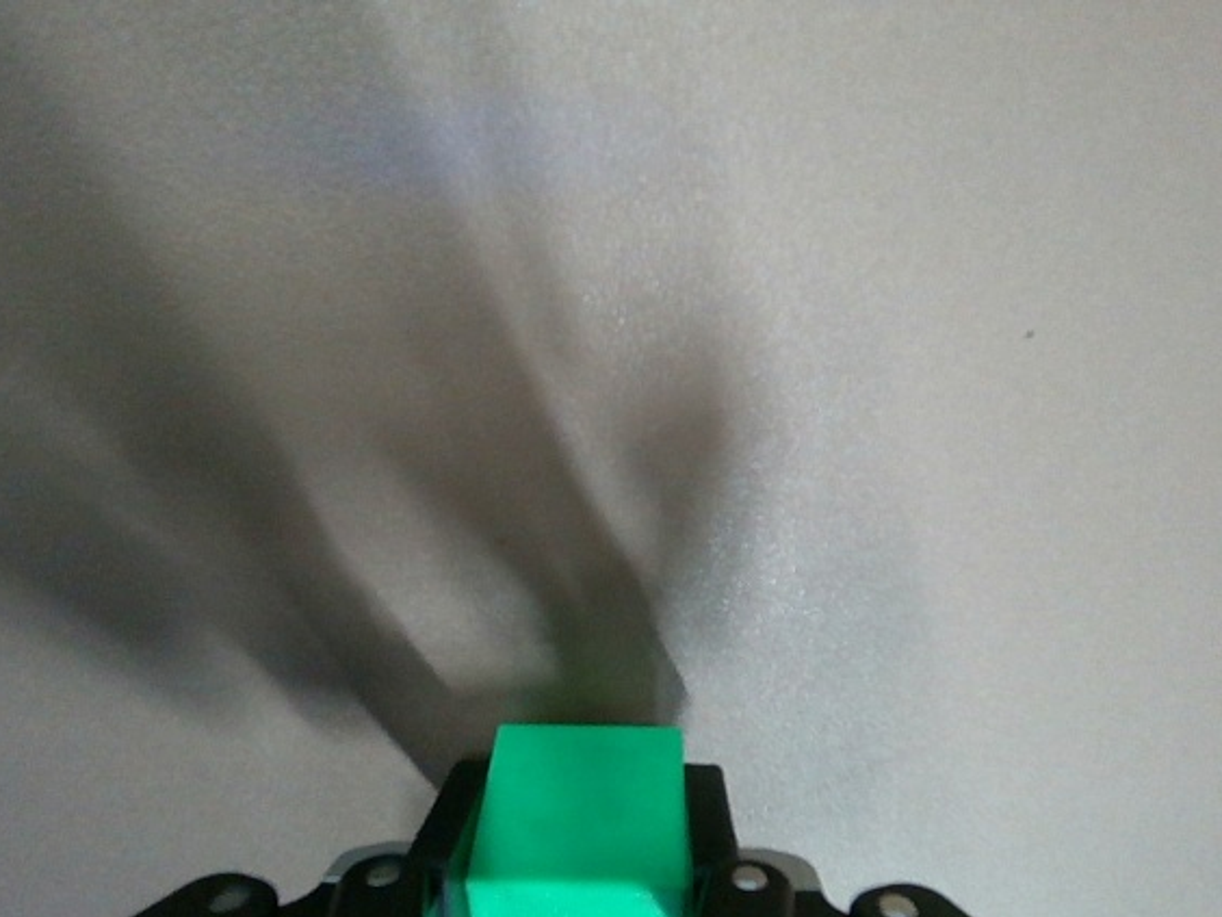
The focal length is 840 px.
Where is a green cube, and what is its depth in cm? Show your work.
Pixel: (579, 894)
Edge pixels: (469, 867), (692, 872)
Size in pixels = sqrt((692 - 469)**2 + (872 - 867)**2) = 223 px
Physical size ~ 3.3 cm
Depth = focal length * physical size / size in pixels = 840 * 3.3 / 223 = 12.4 cm
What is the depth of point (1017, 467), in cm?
13.9
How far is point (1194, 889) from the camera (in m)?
0.199
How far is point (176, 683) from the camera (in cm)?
13.8
